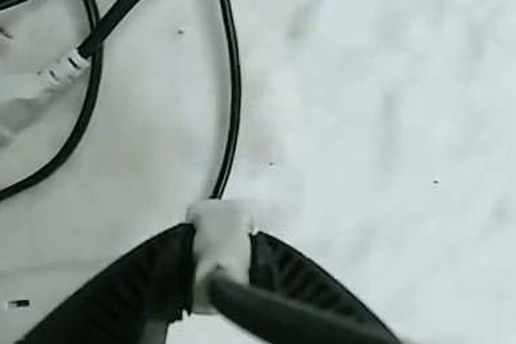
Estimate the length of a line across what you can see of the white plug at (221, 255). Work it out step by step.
Real size ≈ 1.2 cm
Edges: (194, 257), (251, 253)
Apparent size = √((251 - 194)² + (257 - 253)²) = 57 px
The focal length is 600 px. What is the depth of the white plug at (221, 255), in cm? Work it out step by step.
Distance = focal length × real size / apparent size = 600 × 1.2 / 57 = 12.6 cm
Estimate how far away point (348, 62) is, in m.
0.19
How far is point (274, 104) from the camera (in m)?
0.19
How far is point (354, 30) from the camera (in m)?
0.19
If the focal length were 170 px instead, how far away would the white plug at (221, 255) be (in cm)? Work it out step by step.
Distance = focal length × real size / apparent size = 170 × 1.2 / 57 = 3.6 cm
